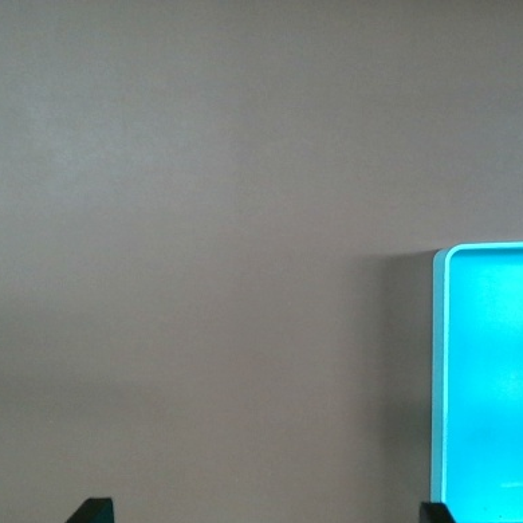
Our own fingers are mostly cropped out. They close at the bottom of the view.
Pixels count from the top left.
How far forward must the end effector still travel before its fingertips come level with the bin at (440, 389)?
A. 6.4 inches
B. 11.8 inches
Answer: B. 11.8 inches
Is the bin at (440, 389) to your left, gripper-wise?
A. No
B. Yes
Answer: A. No
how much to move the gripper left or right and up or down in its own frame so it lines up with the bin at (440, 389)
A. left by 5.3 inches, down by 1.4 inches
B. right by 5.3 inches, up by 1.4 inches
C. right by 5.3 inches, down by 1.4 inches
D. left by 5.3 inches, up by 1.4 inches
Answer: C. right by 5.3 inches, down by 1.4 inches
